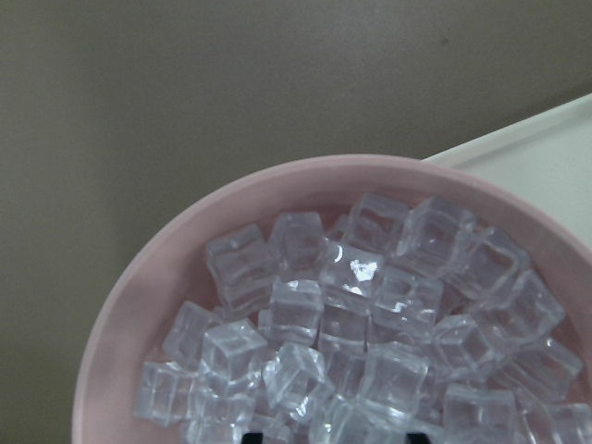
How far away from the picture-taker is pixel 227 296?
18.3 centimetres

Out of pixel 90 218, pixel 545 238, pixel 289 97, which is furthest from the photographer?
pixel 90 218

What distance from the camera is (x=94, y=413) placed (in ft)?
0.525

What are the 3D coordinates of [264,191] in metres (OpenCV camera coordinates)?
(-0.012, -0.011, 0.153)

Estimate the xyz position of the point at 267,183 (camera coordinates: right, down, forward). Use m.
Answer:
(-0.010, -0.013, 0.146)

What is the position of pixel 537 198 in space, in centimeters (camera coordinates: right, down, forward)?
(12.4, -1.1, 22.0)

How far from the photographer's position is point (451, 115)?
0.230m

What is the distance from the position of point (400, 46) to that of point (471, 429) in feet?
0.624

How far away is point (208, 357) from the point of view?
0.601 feet

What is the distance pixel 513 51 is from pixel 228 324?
0.201 m

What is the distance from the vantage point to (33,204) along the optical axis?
0.274 m

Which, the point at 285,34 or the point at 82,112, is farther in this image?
the point at 82,112

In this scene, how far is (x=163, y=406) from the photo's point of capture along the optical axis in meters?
0.181

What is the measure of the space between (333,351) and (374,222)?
0.057 m

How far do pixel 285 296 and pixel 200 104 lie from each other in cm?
13.6

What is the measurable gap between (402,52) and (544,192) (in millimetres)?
106

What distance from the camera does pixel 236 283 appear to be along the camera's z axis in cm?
18.1

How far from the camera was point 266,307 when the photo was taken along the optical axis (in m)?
0.184

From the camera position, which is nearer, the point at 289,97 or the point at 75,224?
the point at 289,97

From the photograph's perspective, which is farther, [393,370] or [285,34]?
[285,34]

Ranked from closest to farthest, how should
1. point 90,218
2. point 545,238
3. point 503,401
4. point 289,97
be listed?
point 545,238 → point 503,401 → point 289,97 → point 90,218

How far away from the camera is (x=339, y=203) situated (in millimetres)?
178

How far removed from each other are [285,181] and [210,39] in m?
0.150
